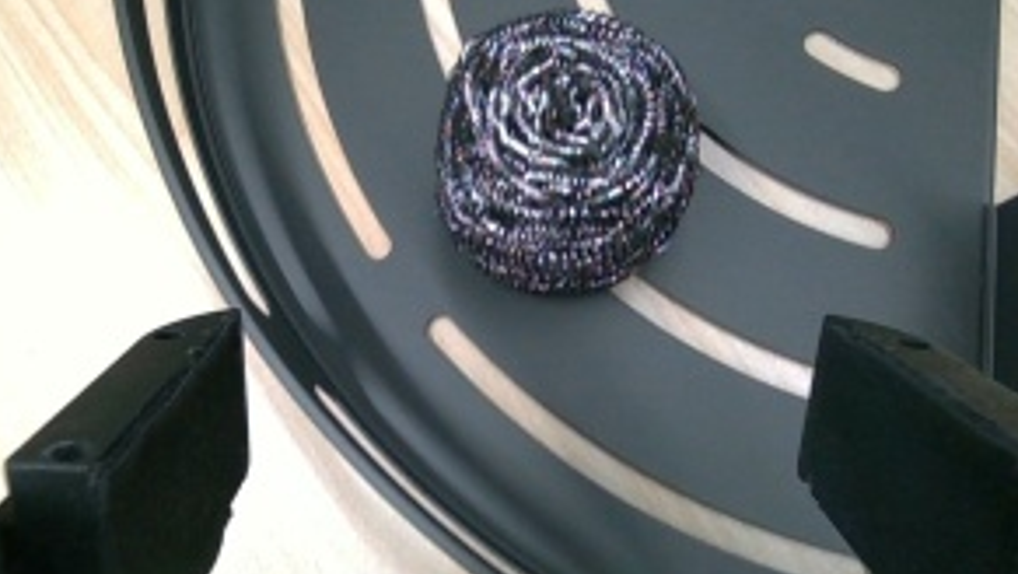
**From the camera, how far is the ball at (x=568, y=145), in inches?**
6.1 inches.

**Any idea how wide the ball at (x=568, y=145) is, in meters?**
0.054 meters.

